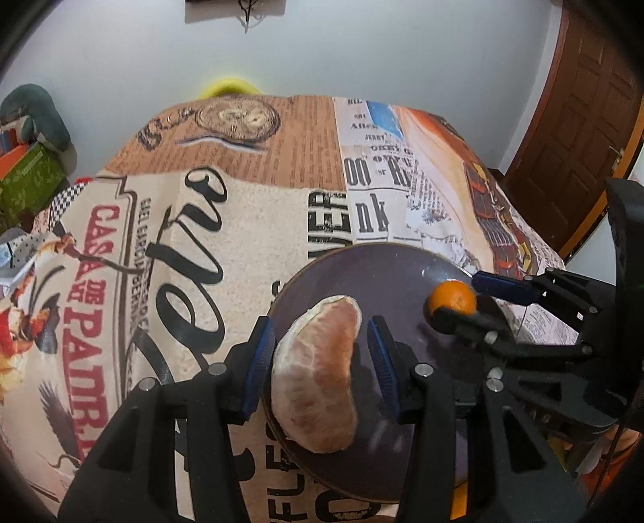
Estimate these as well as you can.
Of the pair the point at x=359, y=103 and the point at x=194, y=195, the one farther out is the point at x=359, y=103.
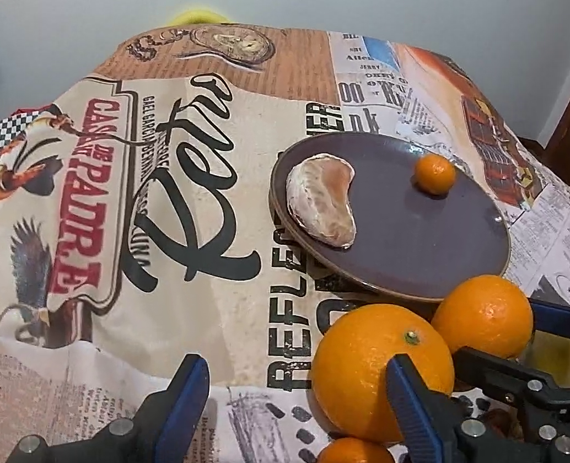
Of the pair the point at x=261, y=279 and the point at x=362, y=338, the one farther out is the point at x=261, y=279.
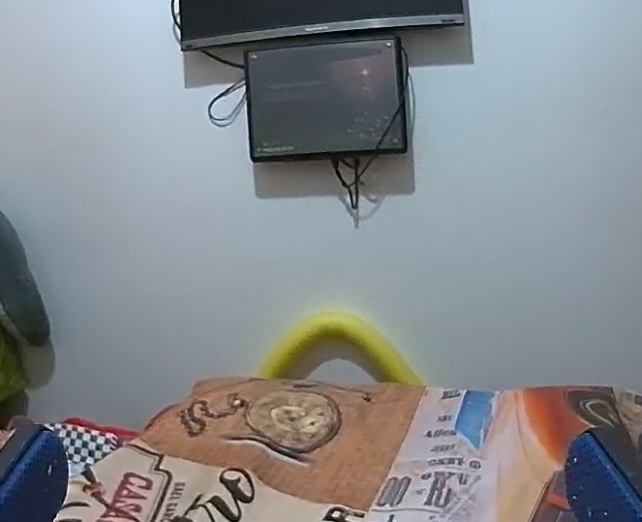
Of the pair the point at x=107, y=97 and the point at x=388, y=476, the one farther out is the point at x=107, y=97.
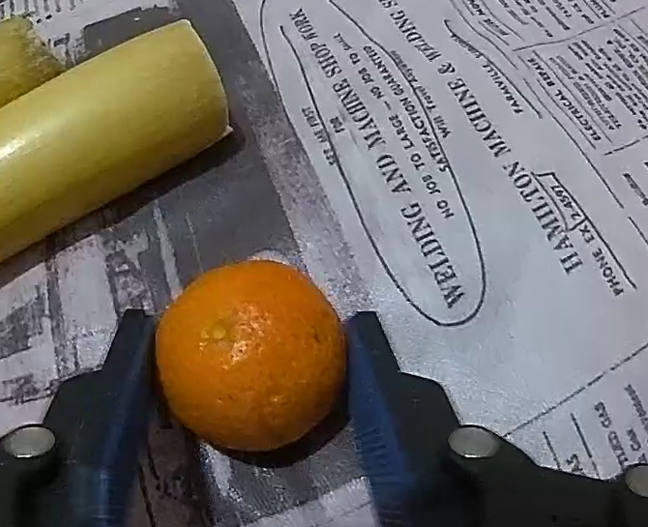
Of the pair the point at x=82, y=96 and the point at x=334, y=65, the one farther out is the point at x=334, y=65.
